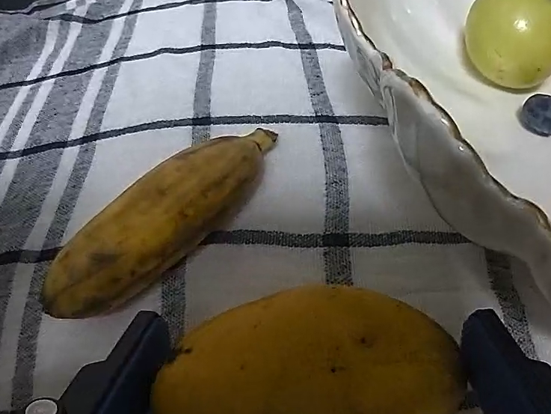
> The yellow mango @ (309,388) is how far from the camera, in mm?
Approximately 90 mm.
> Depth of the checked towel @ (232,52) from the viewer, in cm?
Roughly 23.7 cm from the viewpoint.
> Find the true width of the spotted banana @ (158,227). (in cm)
Best guess: 2.9 cm.
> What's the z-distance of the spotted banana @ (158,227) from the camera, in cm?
13.4 cm from the camera.
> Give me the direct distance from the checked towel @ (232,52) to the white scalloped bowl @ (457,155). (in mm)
Just about 177 mm.
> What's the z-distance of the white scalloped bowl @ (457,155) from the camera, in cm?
The camera is 9.0 cm from the white scalloped bowl @ (457,155).
